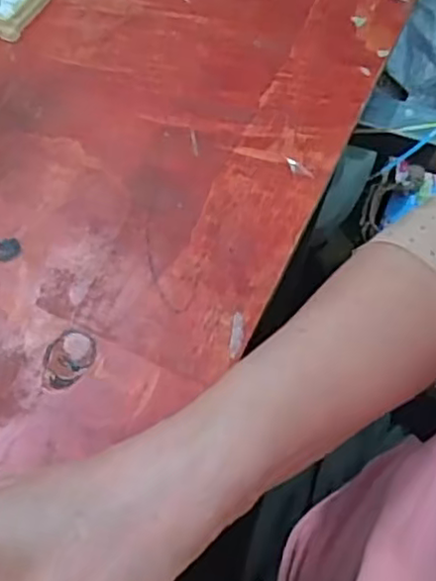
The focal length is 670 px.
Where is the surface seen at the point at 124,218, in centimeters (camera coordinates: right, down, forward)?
(-5.5, -4.2, 38.6)

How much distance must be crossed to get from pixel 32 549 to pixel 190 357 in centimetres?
15.6

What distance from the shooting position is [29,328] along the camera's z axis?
0.342m

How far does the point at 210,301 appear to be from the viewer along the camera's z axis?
0.363m

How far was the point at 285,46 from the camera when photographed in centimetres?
48.0

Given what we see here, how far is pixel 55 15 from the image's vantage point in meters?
0.481

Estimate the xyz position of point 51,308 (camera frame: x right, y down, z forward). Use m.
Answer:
(-0.089, 0.009, 0.350)

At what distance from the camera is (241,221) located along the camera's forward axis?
1.292ft

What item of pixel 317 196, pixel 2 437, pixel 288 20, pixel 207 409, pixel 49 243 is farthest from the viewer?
pixel 288 20

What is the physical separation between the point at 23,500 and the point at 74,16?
15.28 inches

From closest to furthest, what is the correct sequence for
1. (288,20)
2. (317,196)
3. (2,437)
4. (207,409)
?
(207,409), (2,437), (317,196), (288,20)

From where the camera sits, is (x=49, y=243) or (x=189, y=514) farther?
(x=49, y=243)

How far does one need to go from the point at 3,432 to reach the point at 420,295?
0.197 metres

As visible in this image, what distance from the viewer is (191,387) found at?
33.6 cm

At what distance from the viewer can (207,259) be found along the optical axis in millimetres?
376

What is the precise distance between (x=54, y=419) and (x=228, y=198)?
6.55 inches

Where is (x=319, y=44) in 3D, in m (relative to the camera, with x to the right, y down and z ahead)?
(0.075, -0.181, 0.488)

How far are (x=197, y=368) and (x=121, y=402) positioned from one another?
42mm

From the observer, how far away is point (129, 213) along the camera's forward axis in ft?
1.275

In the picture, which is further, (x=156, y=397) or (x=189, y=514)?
(x=156, y=397)

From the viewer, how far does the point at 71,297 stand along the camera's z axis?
0.354m

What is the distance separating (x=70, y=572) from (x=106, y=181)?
251 mm

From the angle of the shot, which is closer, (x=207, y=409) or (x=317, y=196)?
(x=207, y=409)
